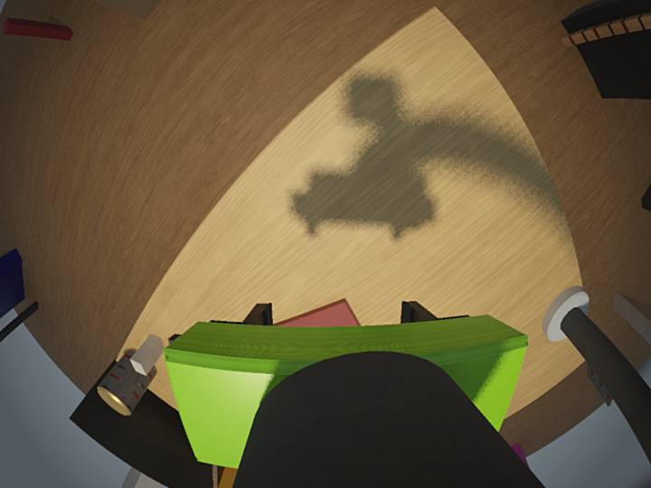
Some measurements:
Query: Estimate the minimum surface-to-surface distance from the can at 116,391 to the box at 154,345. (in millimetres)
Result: around 55 millimeters
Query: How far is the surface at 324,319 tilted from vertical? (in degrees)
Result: around 90°
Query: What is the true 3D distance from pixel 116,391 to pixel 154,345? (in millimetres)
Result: around 119 millimeters
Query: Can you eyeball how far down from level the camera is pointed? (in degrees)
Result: around 67°
